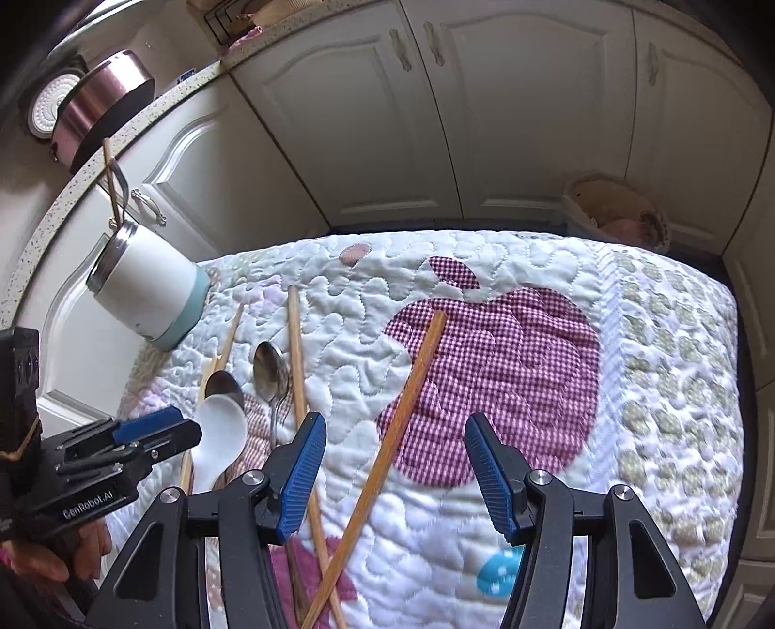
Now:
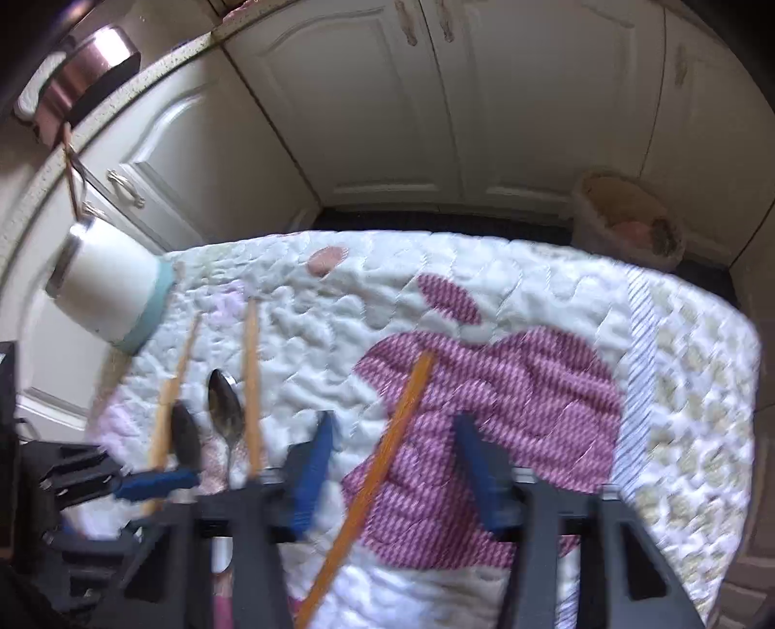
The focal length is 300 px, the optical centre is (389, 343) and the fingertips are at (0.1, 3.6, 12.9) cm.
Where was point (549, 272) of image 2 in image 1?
[528, 248]
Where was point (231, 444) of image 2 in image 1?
[274, 406]
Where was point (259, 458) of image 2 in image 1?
[303, 411]
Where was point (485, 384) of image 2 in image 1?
[486, 330]
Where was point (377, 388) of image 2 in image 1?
[402, 342]
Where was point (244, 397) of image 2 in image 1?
[289, 365]
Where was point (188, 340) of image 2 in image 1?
[231, 327]
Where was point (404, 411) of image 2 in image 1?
[424, 357]
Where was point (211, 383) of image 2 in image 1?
[261, 354]
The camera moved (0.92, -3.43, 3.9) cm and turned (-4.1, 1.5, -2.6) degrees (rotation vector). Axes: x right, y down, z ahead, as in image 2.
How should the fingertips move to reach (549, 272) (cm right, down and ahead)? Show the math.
Same point in image 1: (528, 248)
Lens distortion: too large to triangulate
Depth ~ 13.0 cm
Right of the camera ~ 7.9 cm
Down from the camera ~ -3.5 cm
Offset = (right, down, depth) - fingertips = (7.9, -3.5, 13.0) - (0.1, 3.6, 12.9) = (7.8, -7.1, 0.1) cm
Between the fingers? no
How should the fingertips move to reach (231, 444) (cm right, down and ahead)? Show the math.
Same point in image 1: (274, 406)
Lens distortion: too large to triangulate
Depth ~ 14.8 cm
Right of the camera ~ -9.1 cm
Down from the camera ~ 5.8 cm
Offset = (right, down, depth) - fingertips = (-9.1, 5.8, 14.8) - (0.1, 3.6, 12.9) = (-9.2, 2.2, 1.9) cm
Between the fingers? no
